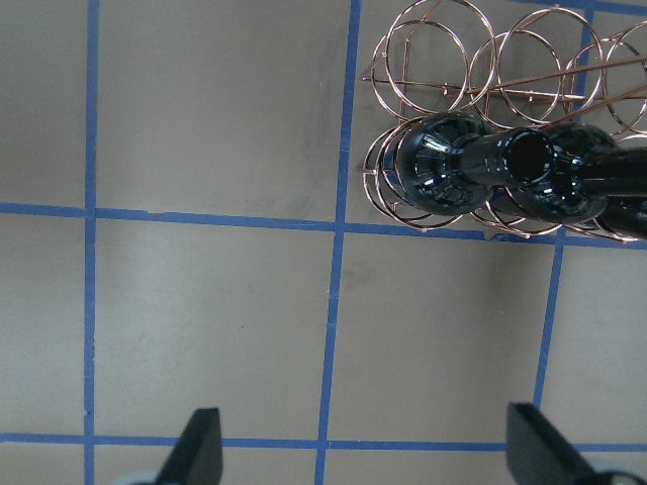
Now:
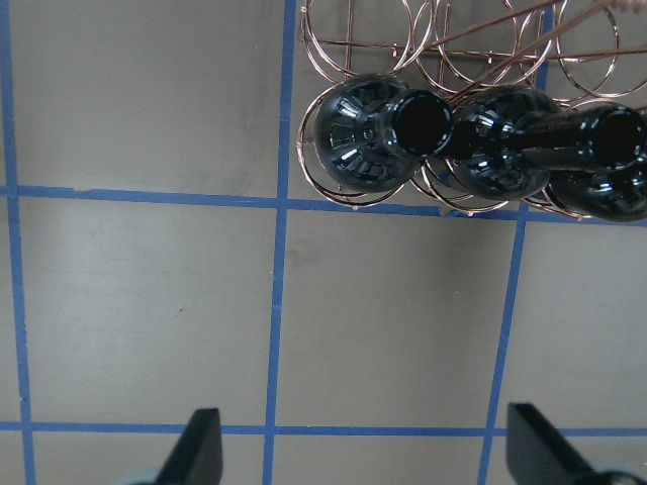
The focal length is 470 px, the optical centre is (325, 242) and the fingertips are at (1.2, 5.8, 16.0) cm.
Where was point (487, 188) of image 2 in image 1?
[549, 212]
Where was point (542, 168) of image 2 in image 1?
[605, 194]
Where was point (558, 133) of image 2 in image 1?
[637, 165]
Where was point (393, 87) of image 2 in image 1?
[469, 123]
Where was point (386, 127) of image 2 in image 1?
[498, 159]
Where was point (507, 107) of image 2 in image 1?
[569, 142]
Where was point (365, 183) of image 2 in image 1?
[442, 206]
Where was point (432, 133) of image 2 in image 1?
[538, 164]
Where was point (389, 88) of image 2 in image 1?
[466, 124]
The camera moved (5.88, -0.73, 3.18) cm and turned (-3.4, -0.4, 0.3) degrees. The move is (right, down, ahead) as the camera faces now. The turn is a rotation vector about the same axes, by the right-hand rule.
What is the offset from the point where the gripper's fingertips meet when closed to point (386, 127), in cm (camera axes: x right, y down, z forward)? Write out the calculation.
Match in image 1: (498, 159)
Lens distortion: small
Corrected for the turn = (498, 159) rotated by (3.4, 0.4, -0.3) degrees = (503, 129)
Shift in x = 503 − 386 = 117 px
Pixels from centre = 503 − 325 = 178 px
Depth = (focal length × move right − pixels from centre × move ahead) ÷ shift = (470 × 5.88 − 178 × 3.18) ÷ 117 = (2763.6 − 566.04) ÷ 117 = 2197.56 ÷ 117 = 18.8 cm
Right of the camera = (x − centre x) × depth ÷ focal length = (386 − 325) × 18.8 ÷ 470 = 2.4 cm
Down from the camera = (y − centre y) × depth ÷ focal length = (127 − 242) × 18.8 ÷ 470 = -4.6 cm
From the fingertips = (right, down, depth) − fingertips = (2.4, -4.6, 18.8) − (1.2, 5.8, 16.0) = (1.2, -10.4, 2.8) cm
Would closing now pinch that exact spot? no
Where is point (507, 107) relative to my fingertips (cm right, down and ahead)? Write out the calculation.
Match in image 1: (569, 142)
Lens distortion: small
Corrected for the turn = (569, 142) rotated by (3.4, 0.4, -0.3) degrees = (576, 111)
Shift in x = 576 − 507 = 69 px
Pixels from centre = 576 − 325 = 251 px
Depth = (focal length × move right − pixels from centre × move ahead) ÷ shift = (470 × 5.88 − 251 × 3.18) ÷ 69 = (2763.6 − 798.18) ÷ 69 = 1965.42 ÷ 69 = 28.5 cm
Right of the camera = (x − centre x) × depth ÷ focal length = (507 − 325) × 28.5 ÷ 470 = 11.0 cm
Down from the camera = (y − centre y) × depth ÷ focal length = (107 − 242) × 28.5 ÷ 470 = -8.2 cm
From the fingertips = (right, down, depth) − fingertips = (11.0, -8.2, 28.5) − (1.2, 5.8, 16.0) = (9.8, -14.0, 12.5) cm
Would closing now pinch that exact spot? no
